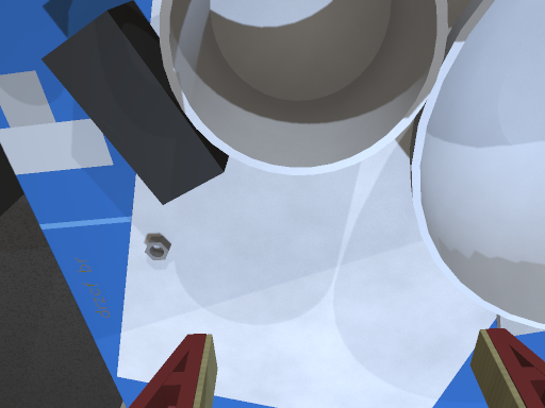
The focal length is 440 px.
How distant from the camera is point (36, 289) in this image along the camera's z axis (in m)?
1.49

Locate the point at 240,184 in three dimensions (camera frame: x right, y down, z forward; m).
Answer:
(-0.018, -0.011, 0.244)

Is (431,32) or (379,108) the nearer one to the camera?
(431,32)

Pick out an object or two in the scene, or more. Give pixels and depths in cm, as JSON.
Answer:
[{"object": "nut", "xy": [158, 253], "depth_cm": 26.7}, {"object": "block", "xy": [135, 101], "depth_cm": 18.8}, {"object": "mug", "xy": [302, 75], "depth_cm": 20.8}]

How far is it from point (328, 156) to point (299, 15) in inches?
3.02

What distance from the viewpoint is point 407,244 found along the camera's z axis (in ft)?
0.85

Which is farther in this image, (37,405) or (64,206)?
(37,405)

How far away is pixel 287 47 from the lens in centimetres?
20.1

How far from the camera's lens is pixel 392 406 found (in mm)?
336

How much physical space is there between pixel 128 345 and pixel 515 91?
0.29 metres

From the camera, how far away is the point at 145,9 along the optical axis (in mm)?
200

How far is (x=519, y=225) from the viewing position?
22.4cm

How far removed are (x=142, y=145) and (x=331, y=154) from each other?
0.09m

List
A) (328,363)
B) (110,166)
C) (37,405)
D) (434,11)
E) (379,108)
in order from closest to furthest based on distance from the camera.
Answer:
(434,11) → (379,108) → (110,166) → (328,363) → (37,405)

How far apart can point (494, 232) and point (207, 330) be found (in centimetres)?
19.0

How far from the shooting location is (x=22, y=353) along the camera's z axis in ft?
5.45

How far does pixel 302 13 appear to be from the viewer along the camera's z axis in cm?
19.4

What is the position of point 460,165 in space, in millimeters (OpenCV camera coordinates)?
(91, -19, 214)
